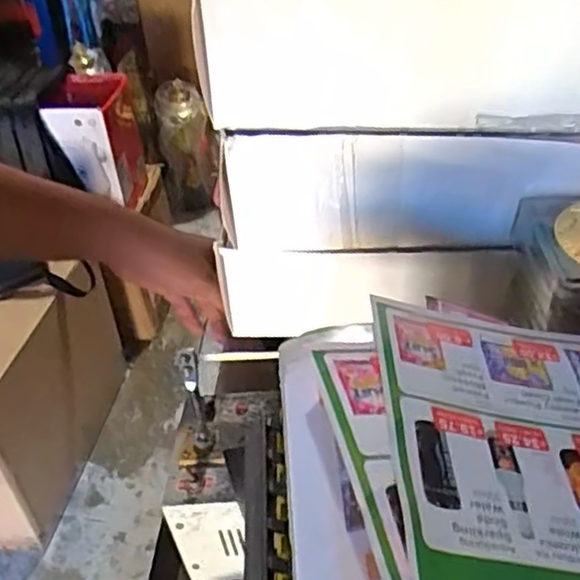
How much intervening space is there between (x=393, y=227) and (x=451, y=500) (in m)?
0.20

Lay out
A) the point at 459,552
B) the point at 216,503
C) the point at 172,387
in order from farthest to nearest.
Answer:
the point at 172,387
the point at 216,503
the point at 459,552

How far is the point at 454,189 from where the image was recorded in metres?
0.33

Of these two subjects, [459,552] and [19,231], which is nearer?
[459,552]

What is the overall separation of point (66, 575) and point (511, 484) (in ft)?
5.00

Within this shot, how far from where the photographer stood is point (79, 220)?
0.54m

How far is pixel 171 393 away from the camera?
6.329ft

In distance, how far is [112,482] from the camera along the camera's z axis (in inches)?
66.03

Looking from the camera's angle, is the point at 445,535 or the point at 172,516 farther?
the point at 172,516

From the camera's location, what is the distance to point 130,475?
167.9 cm

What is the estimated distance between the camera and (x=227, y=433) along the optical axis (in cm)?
56.7

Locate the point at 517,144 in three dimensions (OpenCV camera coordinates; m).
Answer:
(0.110, -0.071, 0.312)

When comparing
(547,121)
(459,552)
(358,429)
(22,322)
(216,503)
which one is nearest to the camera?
(459,552)

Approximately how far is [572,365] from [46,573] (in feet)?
5.03

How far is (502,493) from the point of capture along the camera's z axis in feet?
0.60

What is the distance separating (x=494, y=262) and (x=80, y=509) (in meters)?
1.51

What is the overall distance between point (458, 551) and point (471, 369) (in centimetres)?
7.2

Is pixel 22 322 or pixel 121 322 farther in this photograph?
pixel 121 322

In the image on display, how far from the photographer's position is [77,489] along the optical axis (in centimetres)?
168.4

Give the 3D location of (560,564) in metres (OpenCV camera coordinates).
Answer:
(0.071, 0.072, 0.172)

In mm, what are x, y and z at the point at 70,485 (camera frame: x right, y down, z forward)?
(-549, 491, 1715)

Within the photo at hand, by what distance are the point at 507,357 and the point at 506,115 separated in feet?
0.46

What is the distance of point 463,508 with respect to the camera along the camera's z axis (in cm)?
17.6
